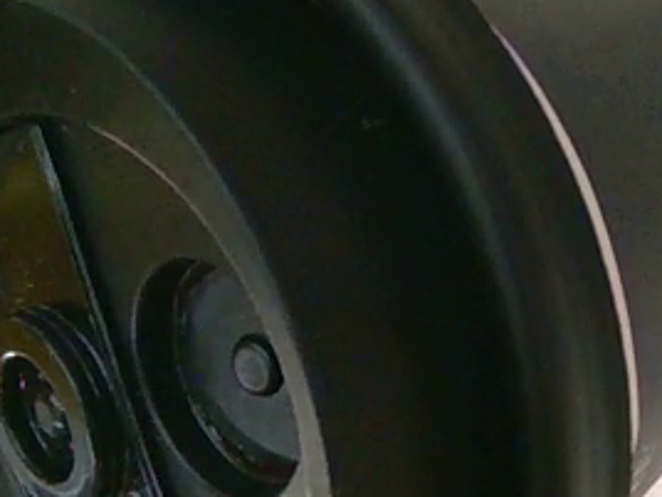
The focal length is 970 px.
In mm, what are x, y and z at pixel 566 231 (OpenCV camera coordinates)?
(15, -1, 63)

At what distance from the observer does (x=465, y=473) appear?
6.3cm

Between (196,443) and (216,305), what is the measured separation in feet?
0.041

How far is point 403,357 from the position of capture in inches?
2.41

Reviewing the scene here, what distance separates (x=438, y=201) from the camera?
6.5cm

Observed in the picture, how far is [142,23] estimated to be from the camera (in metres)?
0.069

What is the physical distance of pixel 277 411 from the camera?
2.77 inches

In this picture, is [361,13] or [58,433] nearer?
[361,13]

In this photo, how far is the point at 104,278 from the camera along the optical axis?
79 mm

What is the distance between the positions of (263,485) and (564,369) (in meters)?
0.026

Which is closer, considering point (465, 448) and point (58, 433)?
point (465, 448)

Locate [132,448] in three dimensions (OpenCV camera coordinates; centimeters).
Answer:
(-1.7, 1.7, 8.1)

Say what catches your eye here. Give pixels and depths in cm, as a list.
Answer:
- coffee (364, 255): 6.2 cm

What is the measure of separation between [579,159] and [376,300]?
22mm

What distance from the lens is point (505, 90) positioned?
0.213ft

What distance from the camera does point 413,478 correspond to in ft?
0.201

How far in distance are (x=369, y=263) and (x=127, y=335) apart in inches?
1.01
